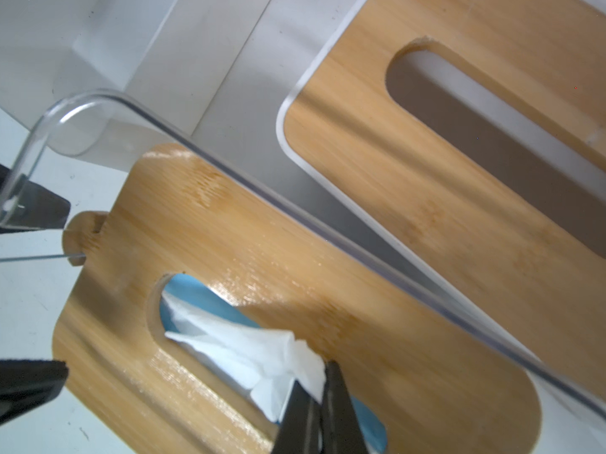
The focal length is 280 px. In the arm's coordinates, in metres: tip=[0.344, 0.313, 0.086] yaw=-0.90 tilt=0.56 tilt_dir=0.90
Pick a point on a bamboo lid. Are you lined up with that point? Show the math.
Bamboo lid: at (212, 209)
Going straight down, the gripper lands at: (322, 349)
Error right in the picture ≈ -0.040 m
Error up in the picture ≈ 0.054 m
Picture right, in the arm's axes = (cos(yaw), sin(yaw)) = (cos(-0.90), sin(-0.90)) = (0.622, -0.783)
Picture up, in the arm's axes = (-sin(yaw), cos(yaw)) = (0.783, 0.622)
Move = error right × picture right + error up × picture up = -0.040 × (0.622, -0.783) + 0.054 × (0.783, 0.622) = (0.017, 0.065) m
Target = tip + move = (0.344, 0.313) + (0.017, 0.065) = (0.361, 0.378) m
Length of the move = √(0.017² + 0.065²) = 0.067 m
Lined up (within 0.02 m)? 0.067 ≥ 0.02, so no
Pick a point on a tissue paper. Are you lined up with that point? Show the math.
Tissue paper: at (256, 352)
Going straight down, the gripper lands at: (322, 349)
Error right in the picture ≈ -0.021 m
Error up in the picture ≈ 0.006 m
Picture right, in the arm's axes = (cos(yaw), sin(yaw)) = (cos(-0.90), sin(-0.90)) = (0.622, -0.783)
Picture up, in the arm's axes = (-sin(yaw), cos(yaw)) = (0.783, 0.622)
Move = error right × picture right + error up × picture up = -0.021 × (0.622, -0.783) + 0.006 × (0.783, 0.622) = (-0.008, 0.020) m
Target = tip + move = (0.344, 0.313) + (-0.008, 0.020) = (0.336, 0.333) m
Length of the move = √((-0.008)² + 0.020²) = 0.022 m
Lined up (within 0.02 m)? 0.022 ≥ 0.02, so no
